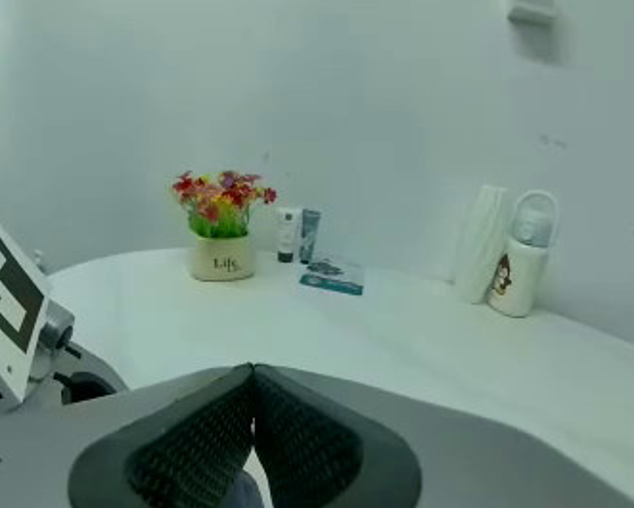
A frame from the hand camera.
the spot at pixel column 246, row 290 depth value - 48.2 cm
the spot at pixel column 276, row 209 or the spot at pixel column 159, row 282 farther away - the spot at pixel column 276, row 209
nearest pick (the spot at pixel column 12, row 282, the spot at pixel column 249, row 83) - the spot at pixel column 12, row 282
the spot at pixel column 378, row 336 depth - 41.6 cm
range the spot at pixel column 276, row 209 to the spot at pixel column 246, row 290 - 18.4 cm
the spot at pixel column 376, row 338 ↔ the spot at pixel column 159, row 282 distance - 36.3 cm
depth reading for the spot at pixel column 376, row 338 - 41.1 cm
